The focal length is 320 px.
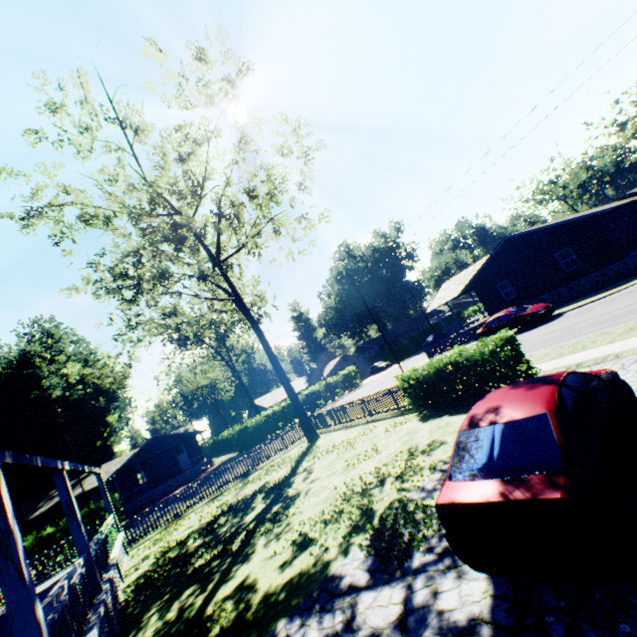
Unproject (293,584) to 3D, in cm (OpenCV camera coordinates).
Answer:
(-48, 508, 607)

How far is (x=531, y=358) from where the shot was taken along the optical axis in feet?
42.0

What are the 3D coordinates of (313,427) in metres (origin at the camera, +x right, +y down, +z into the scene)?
(-0.36, 7.12, 20.81)

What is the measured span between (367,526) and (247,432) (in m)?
33.2

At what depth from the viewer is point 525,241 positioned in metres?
25.8

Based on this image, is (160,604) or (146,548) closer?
(160,604)

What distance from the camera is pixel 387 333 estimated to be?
77.8 m

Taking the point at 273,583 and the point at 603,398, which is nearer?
the point at 603,398

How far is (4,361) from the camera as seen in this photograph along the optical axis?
50281mm

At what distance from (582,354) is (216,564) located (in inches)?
502

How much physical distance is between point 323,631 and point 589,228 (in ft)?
93.0

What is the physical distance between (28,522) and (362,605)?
47817 mm

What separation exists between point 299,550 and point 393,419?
8.90 metres

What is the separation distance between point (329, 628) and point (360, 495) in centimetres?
406

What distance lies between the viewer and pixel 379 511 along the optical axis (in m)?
7.18

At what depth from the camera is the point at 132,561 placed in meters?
13.9

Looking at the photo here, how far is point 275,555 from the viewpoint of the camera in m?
7.63

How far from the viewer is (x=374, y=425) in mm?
15930

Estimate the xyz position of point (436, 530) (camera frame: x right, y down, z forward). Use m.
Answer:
(2.04, 3.65, 5.50)

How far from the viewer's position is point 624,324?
11.0 metres

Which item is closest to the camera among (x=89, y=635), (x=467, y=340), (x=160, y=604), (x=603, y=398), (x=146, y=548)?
(x=603, y=398)

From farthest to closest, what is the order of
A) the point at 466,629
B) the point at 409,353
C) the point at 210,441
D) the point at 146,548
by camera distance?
the point at 210,441
the point at 409,353
the point at 146,548
the point at 466,629
